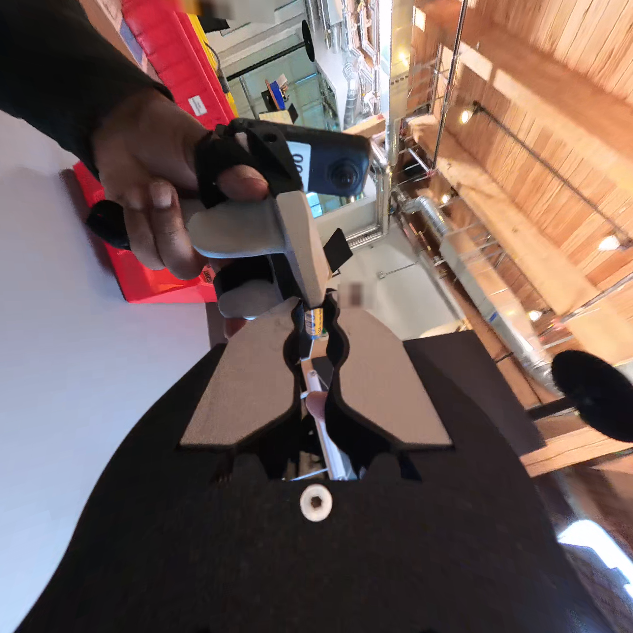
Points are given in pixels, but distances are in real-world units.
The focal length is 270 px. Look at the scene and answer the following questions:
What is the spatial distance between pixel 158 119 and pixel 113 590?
0.671 feet

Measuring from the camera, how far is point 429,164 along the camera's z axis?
13.184ft

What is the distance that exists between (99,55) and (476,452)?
26.5cm

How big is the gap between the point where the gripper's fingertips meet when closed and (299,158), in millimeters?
128

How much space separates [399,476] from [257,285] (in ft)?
0.48

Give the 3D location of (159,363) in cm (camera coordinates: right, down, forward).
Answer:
(-21.3, 6.3, 36.1)

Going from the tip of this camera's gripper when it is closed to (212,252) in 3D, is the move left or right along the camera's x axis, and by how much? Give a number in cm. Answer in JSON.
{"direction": "left", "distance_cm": 4.7}

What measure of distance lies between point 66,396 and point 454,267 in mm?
3935

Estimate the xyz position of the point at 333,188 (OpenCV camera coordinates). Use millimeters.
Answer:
(15, -107, 223)

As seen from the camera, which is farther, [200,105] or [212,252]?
[200,105]

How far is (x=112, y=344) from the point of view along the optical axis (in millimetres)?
299

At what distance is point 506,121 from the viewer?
2.94 m

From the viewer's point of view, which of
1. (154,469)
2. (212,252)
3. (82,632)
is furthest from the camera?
(212,252)

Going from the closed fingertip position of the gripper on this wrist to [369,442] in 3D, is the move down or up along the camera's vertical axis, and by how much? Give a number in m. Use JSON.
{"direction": "down", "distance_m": 0.040}

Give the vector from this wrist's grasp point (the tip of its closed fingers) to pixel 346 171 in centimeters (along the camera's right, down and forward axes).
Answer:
(2.5, -10.7, 6.7)

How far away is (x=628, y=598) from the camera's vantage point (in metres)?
0.27

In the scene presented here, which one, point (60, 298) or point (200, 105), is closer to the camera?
point (60, 298)

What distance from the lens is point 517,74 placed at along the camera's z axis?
7.500 ft

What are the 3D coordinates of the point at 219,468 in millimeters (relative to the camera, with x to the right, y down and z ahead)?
(-22, 34, 59)

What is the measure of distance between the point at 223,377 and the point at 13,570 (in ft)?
0.77

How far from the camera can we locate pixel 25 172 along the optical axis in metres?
0.27

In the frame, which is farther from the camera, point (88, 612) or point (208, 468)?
point (208, 468)

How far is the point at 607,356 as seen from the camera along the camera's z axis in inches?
93.48

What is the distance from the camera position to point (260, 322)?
0.347 feet

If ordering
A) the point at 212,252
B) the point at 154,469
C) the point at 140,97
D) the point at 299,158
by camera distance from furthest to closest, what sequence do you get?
1. the point at 299,158
2. the point at 140,97
3. the point at 212,252
4. the point at 154,469

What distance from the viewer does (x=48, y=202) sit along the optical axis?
0.29 meters

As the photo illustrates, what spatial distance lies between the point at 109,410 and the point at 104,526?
11.09 inches
